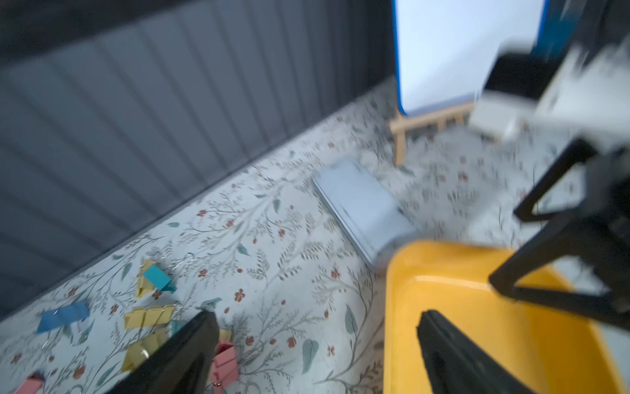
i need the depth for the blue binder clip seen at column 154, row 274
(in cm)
34.0 cm
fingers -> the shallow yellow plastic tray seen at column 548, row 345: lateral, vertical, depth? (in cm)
23.1 cm to the right, 13.3 cm down and 6.9 cm forward
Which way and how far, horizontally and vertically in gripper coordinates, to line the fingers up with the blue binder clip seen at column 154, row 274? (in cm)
24.7 cm to the left and 16.5 cm down
